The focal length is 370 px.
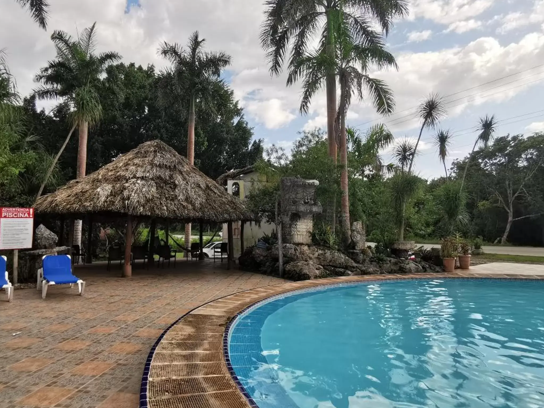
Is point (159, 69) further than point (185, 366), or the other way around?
point (159, 69)

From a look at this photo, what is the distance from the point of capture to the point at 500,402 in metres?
3.66

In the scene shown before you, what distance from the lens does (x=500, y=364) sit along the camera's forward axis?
461cm

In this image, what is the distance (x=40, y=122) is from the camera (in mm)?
20690

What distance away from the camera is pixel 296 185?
461 inches

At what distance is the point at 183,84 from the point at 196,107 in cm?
129

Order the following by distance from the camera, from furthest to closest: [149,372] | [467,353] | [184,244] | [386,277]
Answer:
[184,244]
[386,277]
[467,353]
[149,372]

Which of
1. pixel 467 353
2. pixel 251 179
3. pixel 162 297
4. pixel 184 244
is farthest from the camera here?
pixel 184 244

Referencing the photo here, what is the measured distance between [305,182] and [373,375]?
315 inches

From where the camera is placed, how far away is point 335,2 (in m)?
13.2

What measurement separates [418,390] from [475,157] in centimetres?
3302

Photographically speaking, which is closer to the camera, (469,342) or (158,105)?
(469,342)

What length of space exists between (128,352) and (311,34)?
41.5 feet

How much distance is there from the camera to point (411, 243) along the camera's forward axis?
42.7 ft

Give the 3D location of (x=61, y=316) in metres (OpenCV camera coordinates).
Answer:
(-3.18, 1.70, 5.55)

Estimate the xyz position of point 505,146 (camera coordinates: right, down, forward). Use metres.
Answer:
(18.53, -4.59, 30.30)

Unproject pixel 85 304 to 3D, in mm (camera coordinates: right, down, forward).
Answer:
(-3291, 1760, 6464)

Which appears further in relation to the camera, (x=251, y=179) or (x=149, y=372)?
(x=251, y=179)

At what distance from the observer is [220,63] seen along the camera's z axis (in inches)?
750

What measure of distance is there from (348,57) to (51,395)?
41.6 feet

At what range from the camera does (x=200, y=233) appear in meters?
15.7

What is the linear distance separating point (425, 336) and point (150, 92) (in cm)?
2252

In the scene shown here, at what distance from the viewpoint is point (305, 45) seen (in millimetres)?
13541
